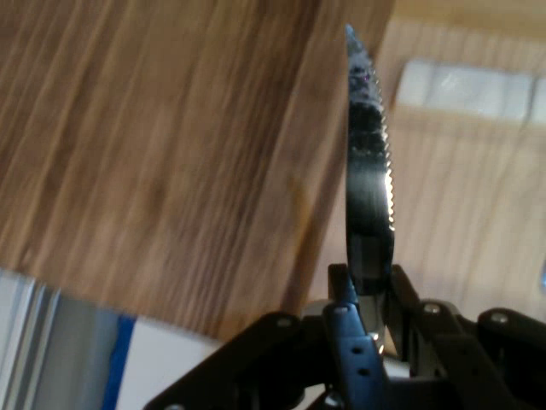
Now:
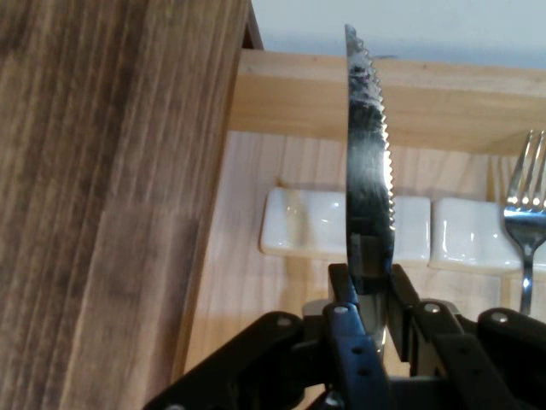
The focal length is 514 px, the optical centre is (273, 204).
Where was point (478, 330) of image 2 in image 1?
on the gripper
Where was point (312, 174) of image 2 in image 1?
[437, 58]
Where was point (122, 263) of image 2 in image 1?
[317, 77]
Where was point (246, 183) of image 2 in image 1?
[383, 61]
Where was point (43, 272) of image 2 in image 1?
[264, 79]
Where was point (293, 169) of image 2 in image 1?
[421, 53]
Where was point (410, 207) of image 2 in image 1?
[513, 83]
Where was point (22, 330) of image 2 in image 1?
[249, 113]
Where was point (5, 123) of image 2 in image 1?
out of view
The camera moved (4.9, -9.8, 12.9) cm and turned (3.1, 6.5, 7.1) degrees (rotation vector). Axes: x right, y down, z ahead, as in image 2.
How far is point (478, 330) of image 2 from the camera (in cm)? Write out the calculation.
Same point in image 1: it moves with the camera, so can't triangulate
Depth by eye ≈ 13.5 cm
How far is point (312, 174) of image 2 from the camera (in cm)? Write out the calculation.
Same point in image 1: (437, 58)
Lens distortion: small
Without the rotation = (437, 58) rotated by (-3.1, -6.5, -7.1) degrees = (356, 76)
Shift in y = 76 - 174 = -98 px
Pixels from centre = 76 - 204 = -128 px
Depth = (focal length × move down - pixels from centre × move ahead) / shift = (514 × (-9.8) - (-128) × 12.9) / (-98) = (-5037.2 - (-1651.2)) / (-98) = -3386 / (-98) = 34.6 cm
